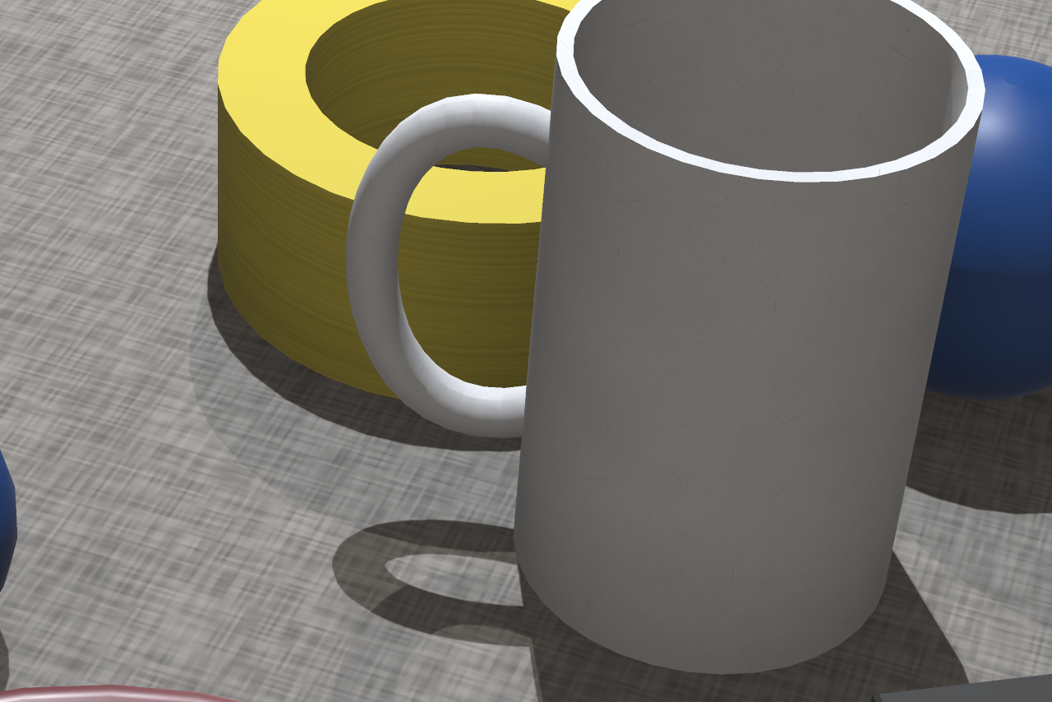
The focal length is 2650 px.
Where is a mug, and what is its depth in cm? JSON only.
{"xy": [708, 311], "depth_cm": 45.9}
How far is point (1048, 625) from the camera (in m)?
0.527
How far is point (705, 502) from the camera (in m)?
0.484
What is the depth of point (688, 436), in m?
0.476
